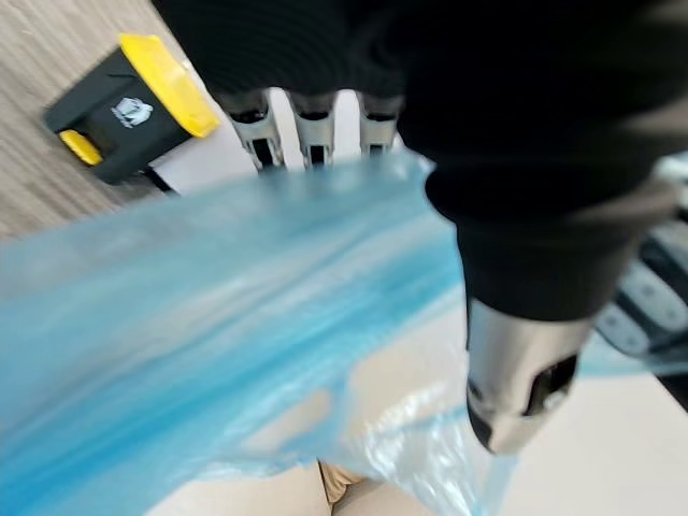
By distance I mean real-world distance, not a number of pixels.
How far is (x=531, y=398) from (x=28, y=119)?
1315mm

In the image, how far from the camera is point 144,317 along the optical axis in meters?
0.125

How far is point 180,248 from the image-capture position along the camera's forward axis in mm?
182

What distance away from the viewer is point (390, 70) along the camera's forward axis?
0.203 ft

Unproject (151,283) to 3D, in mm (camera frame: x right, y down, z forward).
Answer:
(-84, 7, 134)

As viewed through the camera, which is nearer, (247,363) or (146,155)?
(247,363)

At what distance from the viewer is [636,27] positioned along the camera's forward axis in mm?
41

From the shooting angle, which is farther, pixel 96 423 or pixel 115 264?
pixel 115 264

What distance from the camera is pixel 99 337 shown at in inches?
4.68

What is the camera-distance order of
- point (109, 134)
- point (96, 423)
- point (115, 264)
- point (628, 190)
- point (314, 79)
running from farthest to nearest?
1. point (109, 134)
2. point (115, 264)
3. point (96, 423)
4. point (314, 79)
5. point (628, 190)

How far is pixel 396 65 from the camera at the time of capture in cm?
5.8

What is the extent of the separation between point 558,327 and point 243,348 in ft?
0.347

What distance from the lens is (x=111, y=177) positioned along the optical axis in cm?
99.4

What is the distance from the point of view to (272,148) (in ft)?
0.496

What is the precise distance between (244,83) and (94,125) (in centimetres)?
118.6

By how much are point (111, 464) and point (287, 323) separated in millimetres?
72

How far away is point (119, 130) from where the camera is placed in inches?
37.22

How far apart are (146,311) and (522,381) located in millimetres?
131

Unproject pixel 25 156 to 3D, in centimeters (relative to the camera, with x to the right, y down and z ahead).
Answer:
(-85.5, -28.9, 83.4)

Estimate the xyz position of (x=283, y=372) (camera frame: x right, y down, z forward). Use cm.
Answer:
(-2.8, 4.3, 13.1)

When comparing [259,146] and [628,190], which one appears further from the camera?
[259,146]

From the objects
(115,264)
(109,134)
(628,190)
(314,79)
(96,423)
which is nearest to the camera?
(628,190)

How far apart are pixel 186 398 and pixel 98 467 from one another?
0.030 meters
